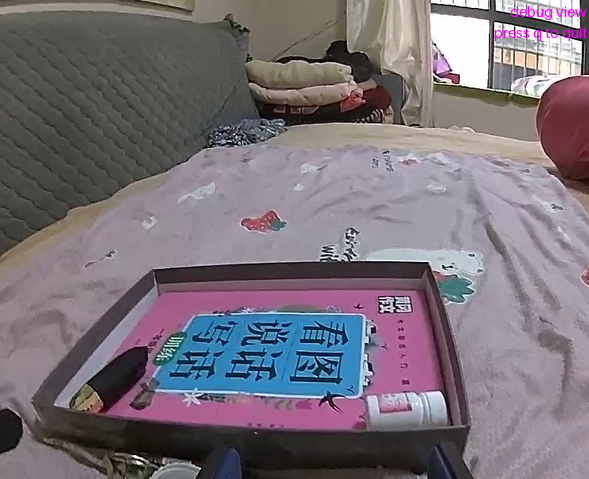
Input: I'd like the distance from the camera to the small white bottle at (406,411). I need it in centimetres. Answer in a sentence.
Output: The small white bottle at (406,411) has a depth from the camera of 20.7 centimetres.
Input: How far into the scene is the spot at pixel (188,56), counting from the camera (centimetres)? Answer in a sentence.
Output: Looking through the camera, the spot at pixel (188,56) is about 144.0 centimetres away.
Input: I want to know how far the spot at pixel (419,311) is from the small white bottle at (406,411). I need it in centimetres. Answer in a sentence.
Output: As the crow flies, the spot at pixel (419,311) to the small white bottle at (406,411) is 16.0 centimetres.
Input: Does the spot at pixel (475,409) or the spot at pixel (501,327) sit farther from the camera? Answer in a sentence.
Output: Looking at the spot at pixel (475,409) and the spot at pixel (501,327), the one further back is the spot at pixel (501,327).
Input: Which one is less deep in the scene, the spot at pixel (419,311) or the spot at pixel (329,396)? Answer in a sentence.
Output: Of the spot at pixel (419,311) and the spot at pixel (329,396), the shallower in depth is the spot at pixel (329,396).
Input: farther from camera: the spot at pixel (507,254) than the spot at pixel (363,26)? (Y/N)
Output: N
